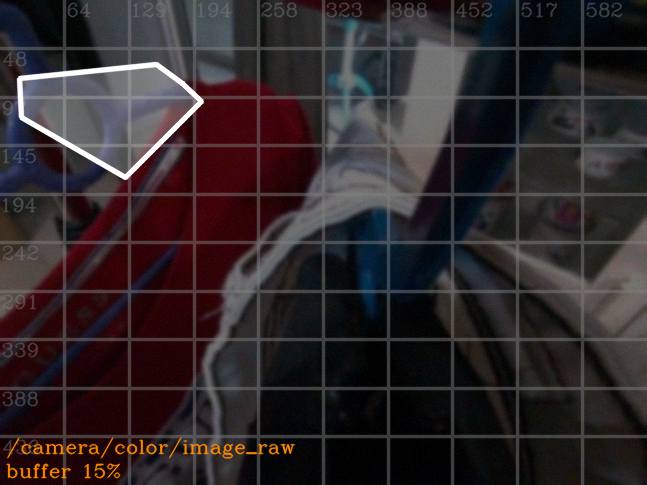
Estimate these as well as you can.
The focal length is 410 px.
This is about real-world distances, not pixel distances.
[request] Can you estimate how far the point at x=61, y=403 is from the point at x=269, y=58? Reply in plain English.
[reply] The direct distance between the point at x=269, y=58 and the point at x=61, y=403 works out to 80 cm.
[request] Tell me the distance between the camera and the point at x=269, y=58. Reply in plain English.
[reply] The distance between the lens and the point at x=269, y=58 is 85 cm.
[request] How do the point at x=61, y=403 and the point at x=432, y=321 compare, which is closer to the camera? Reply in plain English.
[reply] Depth-wise, of the point at x=61, y=403 and the point at x=432, y=321, the nearer is the point at x=432, y=321.
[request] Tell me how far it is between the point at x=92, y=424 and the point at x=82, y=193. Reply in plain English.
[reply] The Euclidean distance from the point at x=92, y=424 to the point at x=82, y=193 measures 12 cm.
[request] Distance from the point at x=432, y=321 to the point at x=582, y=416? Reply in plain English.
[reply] The segment joining the point at x=582, y=416 and the point at x=432, y=321 has a length of 4 cm.
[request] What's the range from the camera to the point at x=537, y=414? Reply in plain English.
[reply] From the lens, the point at x=537, y=414 is about 8 cm away.
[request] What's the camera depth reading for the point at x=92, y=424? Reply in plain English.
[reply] The depth of the point at x=92, y=424 is 20 cm.
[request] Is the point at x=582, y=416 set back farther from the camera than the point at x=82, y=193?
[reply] no
